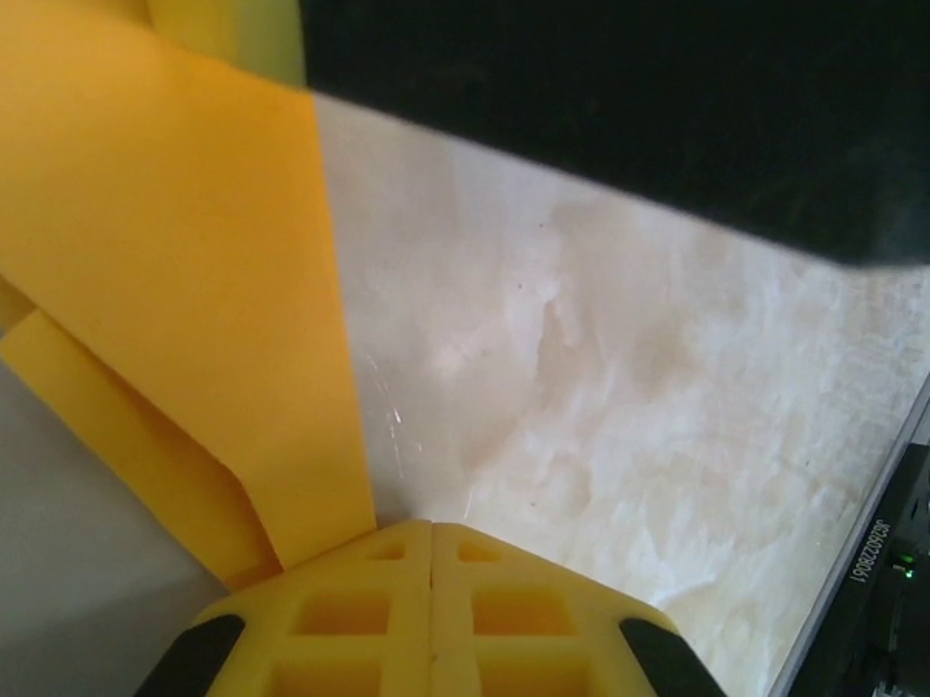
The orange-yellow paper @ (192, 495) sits 4 centimetres from the gripper's fingertips.
